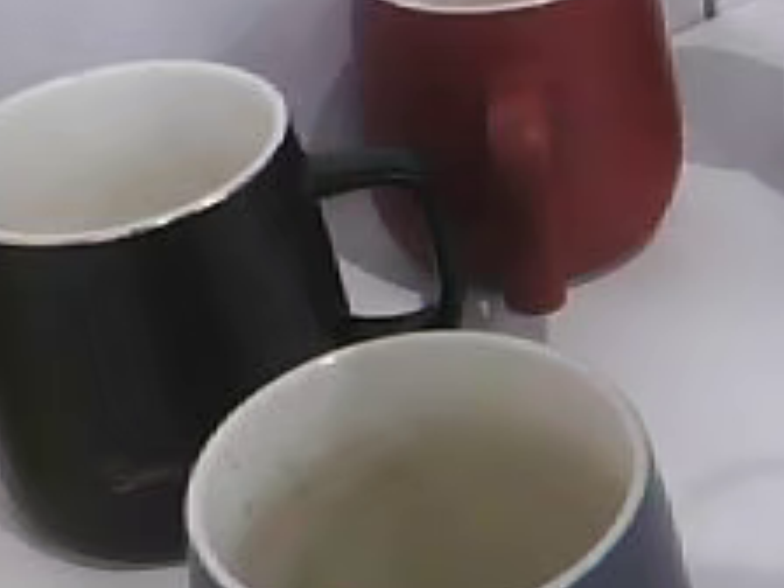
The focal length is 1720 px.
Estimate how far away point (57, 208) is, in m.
0.41
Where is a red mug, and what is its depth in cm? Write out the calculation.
Location: (512, 50)
Endpoints: (369, 130), (672, 74)
Apparent size = √((672 − 369)² + (130 − 74)²) = 308 px
Actual size ≈ 8.5 cm
Depth = focal length × actual size ÷ apparent size = 1720 × 8.5 ÷ 308 = 47.5 cm
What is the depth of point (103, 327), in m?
0.37
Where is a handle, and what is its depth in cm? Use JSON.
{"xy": [358, 169], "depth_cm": 40.5}
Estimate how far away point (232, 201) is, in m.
0.37
